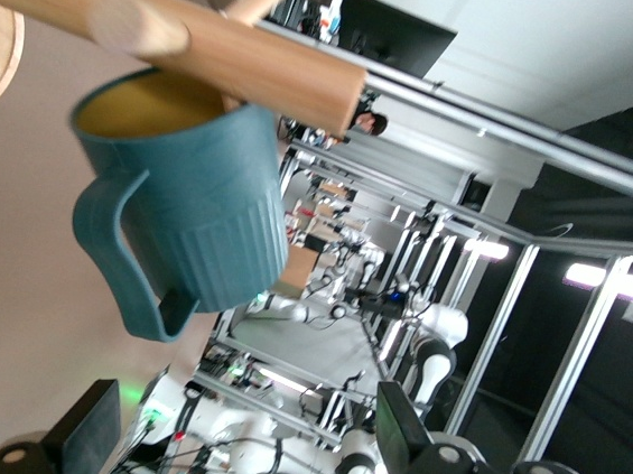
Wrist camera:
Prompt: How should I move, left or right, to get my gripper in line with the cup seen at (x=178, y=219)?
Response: left

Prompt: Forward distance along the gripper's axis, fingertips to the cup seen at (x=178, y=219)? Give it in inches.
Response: around 0.4 in

